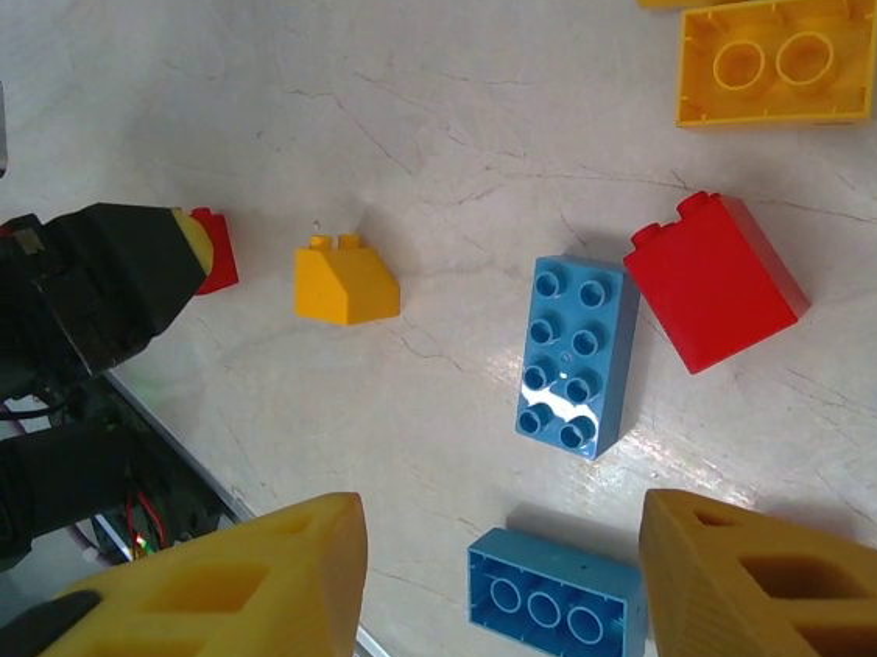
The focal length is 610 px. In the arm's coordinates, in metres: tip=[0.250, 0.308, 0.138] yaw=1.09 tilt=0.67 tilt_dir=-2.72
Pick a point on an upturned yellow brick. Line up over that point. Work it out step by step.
Upturned yellow brick: at (779, 55)
Where the gripper would land: (702, 378)
Error right in the picture ≈ 0.026 m
Error up in the picture ≈ 0.091 m
Picture right, in the arm's axes = (cos(yaw), sin(yaw)) = (cos(1.09), sin(1.09)) = (0.462, 0.887)
Picture up, in the arm's axes = (-sin(yaw), cos(yaw)) = (-0.887, 0.462)
Move = error right · picture right + error up · picture up = 0.026 · (0.462, 0.887) + 0.091 · (-0.887, 0.462) = (-0.069, 0.065) m
Goal = tip + move = (0.250, 0.308) + (-0.069, 0.065) = (0.181, 0.373) m
Distance to move = √((-0.069)² + 0.065²) = 0.095 m
Lined up already (within 0.02 m)? 0.095 ≥ 0.02, so no
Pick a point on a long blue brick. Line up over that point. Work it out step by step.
Long blue brick: at (575, 357)
Where the gripper would land: (702, 378)
Error right in the picture ≈ -0.036 m
Error up in the picture ≈ 0.007 m
Picture right, in the arm's axes = (cos(yaw), sin(yaw)) = (cos(1.09), sin(1.09)) = (0.462, 0.887)
Picture up, in the arm's axes = (-sin(yaw), cos(yaw)) = (-0.887, 0.462)
Move = error right · picture right + error up · picture up = -0.036 · (0.462, 0.887) + 0.007 · (-0.887, 0.462) = (-0.023, -0.029) m
Goal = tip + move = (0.250, 0.308) + (-0.023, -0.029) = (0.227, 0.279) m
Distance to move = √((-0.023)² + (-0.029)²) = 0.037 m
Lined up already (within 0.02 m)? 0.037 ≥ 0.02, so no
